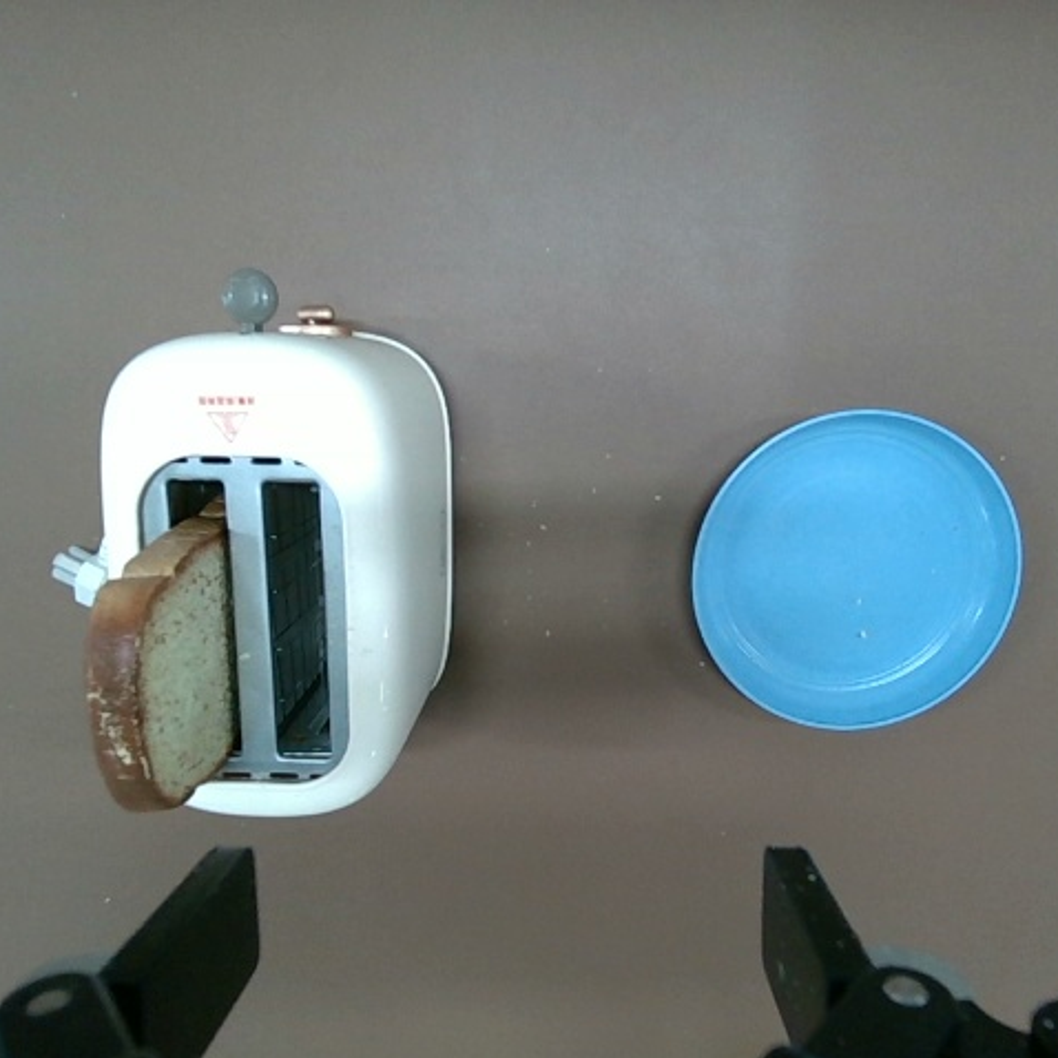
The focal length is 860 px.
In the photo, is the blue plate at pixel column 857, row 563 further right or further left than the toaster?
right
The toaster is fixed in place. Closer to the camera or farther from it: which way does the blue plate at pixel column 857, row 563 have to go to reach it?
closer
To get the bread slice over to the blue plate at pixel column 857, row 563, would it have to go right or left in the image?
right
